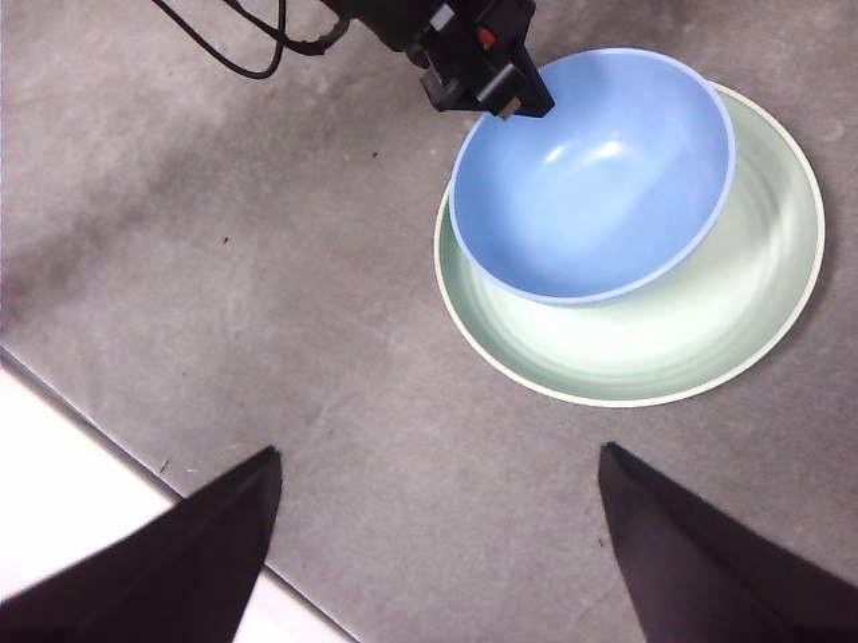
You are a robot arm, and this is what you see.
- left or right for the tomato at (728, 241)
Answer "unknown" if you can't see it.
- unknown
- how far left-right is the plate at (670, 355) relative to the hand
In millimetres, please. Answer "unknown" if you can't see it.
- 120 millimetres right
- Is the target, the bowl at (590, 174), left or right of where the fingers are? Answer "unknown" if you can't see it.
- right
